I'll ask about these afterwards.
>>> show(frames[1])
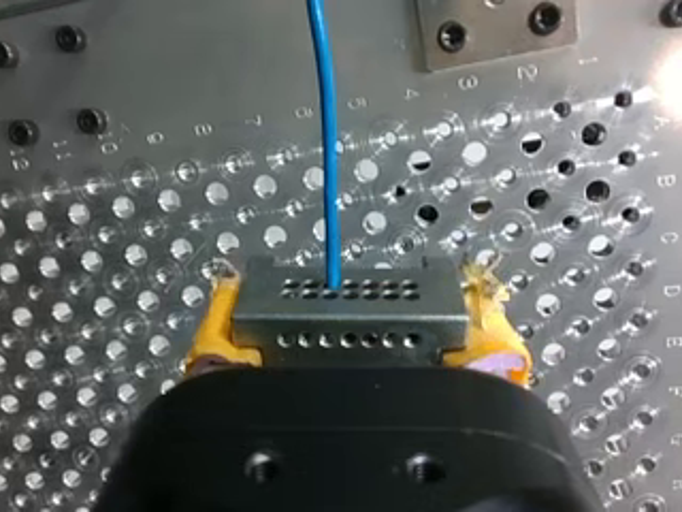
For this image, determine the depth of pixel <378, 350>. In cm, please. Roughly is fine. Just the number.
12

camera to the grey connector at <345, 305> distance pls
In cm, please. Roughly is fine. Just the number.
12

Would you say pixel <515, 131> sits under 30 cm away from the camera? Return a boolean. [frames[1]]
True

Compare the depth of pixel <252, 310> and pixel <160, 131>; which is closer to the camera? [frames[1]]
pixel <252, 310>

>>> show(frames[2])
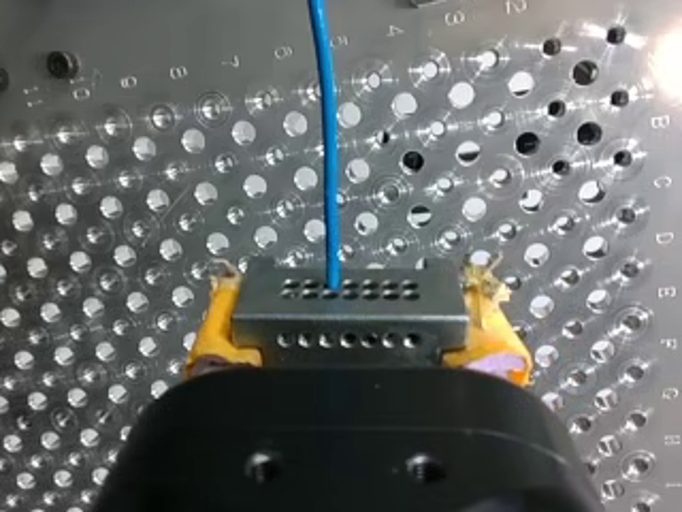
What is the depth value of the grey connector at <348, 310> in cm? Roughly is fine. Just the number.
12

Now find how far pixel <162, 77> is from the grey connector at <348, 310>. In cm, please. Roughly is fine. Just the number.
16

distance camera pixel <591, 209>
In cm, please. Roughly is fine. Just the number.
23

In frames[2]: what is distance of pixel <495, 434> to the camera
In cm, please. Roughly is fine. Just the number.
8

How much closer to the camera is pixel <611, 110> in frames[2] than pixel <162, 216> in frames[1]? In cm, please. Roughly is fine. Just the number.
4

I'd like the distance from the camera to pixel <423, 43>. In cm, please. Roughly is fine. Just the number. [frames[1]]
23

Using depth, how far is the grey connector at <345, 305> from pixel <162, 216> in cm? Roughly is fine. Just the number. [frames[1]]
16

